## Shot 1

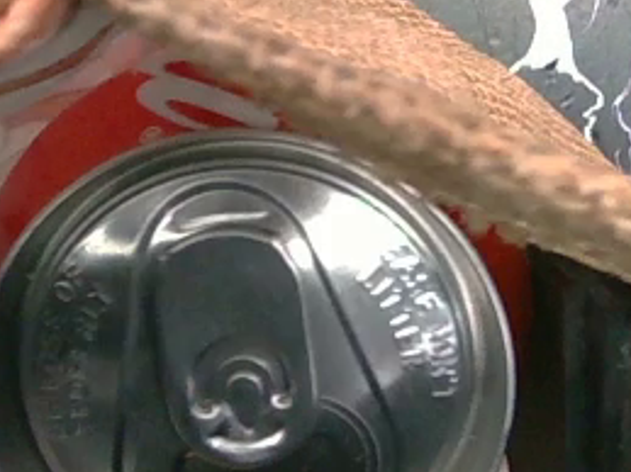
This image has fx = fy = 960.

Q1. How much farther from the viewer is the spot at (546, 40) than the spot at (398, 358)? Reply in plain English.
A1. Something like 0.10 metres.

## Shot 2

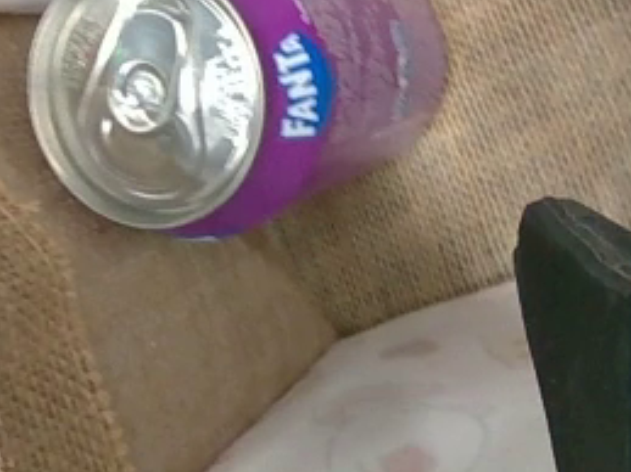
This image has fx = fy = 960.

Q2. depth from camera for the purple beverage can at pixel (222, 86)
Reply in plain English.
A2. Roughly 0.18 metres.

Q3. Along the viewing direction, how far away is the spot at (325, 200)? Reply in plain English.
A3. Somewhere near 0.30 metres.

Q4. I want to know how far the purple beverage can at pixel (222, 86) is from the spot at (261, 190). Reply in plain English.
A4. Approximately 0.02 metres.

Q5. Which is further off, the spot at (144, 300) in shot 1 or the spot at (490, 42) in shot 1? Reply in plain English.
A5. The spot at (490, 42) in shot 1, it's more distant.

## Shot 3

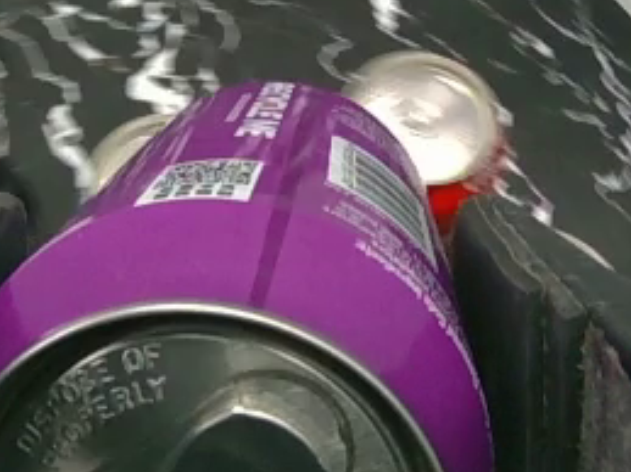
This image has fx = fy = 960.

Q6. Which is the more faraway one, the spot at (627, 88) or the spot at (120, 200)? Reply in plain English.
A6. The spot at (627, 88), it's more distant.

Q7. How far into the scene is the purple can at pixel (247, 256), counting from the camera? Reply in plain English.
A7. That's 0.11 metres.

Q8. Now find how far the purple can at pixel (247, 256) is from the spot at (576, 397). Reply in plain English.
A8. Roughly 0.04 metres.

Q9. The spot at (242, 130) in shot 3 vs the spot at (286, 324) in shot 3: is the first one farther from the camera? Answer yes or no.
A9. yes

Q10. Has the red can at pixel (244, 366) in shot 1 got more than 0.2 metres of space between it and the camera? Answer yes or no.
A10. no

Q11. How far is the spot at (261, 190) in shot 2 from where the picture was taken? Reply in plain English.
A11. Somewhere near 0.19 metres.

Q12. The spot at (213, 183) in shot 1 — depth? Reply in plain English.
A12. I'd estimate 0.10 metres.

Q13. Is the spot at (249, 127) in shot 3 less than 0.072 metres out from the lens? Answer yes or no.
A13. no

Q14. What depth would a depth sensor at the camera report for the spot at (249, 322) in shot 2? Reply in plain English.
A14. It's 0.26 metres away.

